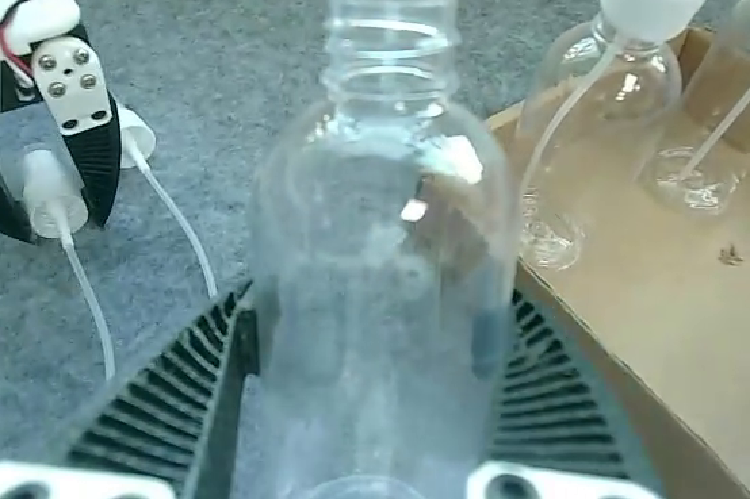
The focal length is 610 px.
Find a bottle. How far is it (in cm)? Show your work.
Location: (607, 81)
Opposite edges: (578, 26), (680, 81)
Size in the image = √((680 − 578)² + (81 − 26)²) = 116 px
Actual size ≈ 3.3 cm
Distance from the camera = focal length × actual size / size in the image = 610 × 3.3 / 116 = 17.4 cm
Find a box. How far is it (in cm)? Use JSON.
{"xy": [655, 303], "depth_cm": 22.6}
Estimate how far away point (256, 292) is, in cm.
11.8
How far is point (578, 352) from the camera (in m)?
0.100
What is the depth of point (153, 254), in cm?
24.9
